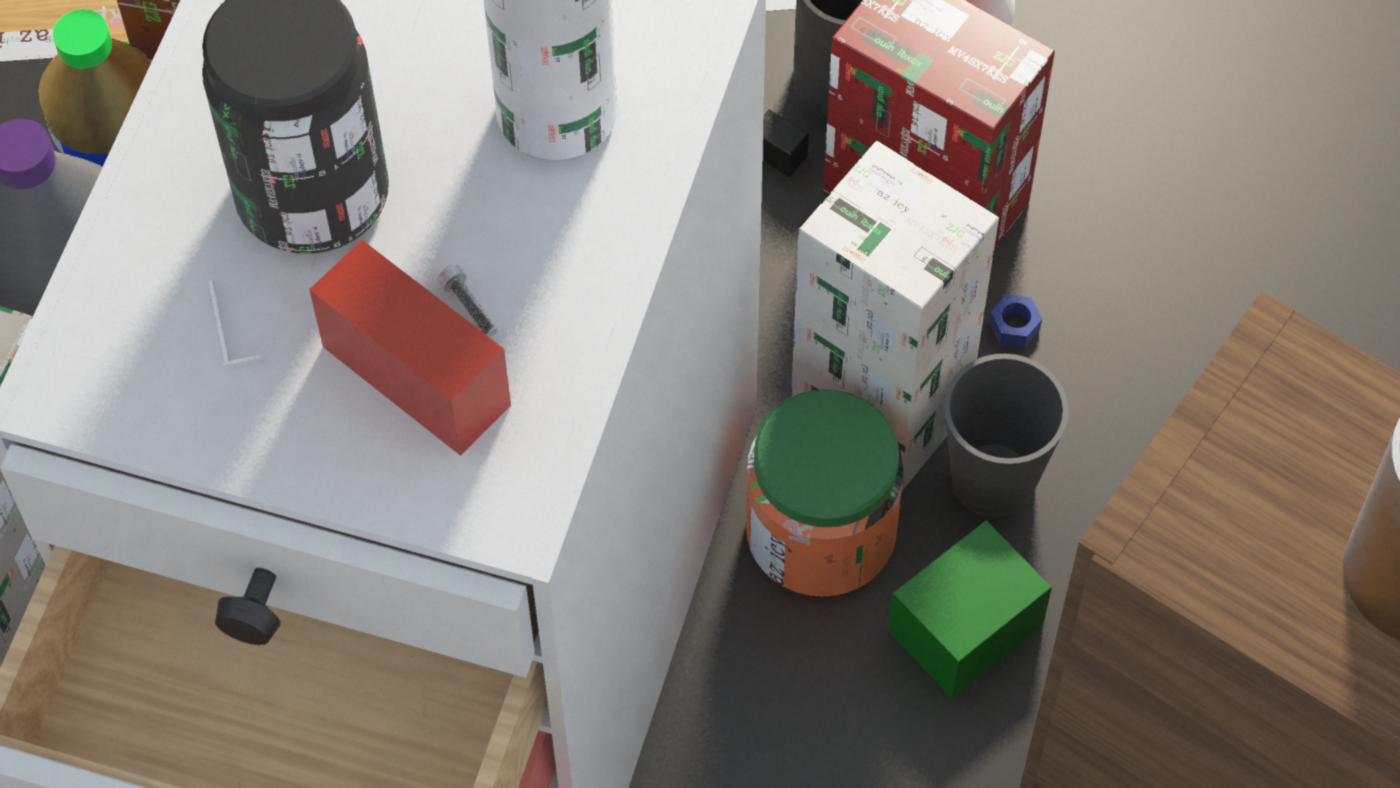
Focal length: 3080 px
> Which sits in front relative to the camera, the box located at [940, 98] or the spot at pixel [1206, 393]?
spot at pixel [1206, 393]
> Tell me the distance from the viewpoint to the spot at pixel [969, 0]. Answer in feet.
5.7
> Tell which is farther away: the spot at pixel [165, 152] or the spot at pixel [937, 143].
spot at pixel [937, 143]
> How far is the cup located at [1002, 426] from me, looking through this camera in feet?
5.6
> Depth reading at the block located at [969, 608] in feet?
5.4
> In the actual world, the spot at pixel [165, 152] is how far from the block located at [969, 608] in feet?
1.7
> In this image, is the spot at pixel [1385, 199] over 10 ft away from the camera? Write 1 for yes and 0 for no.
0
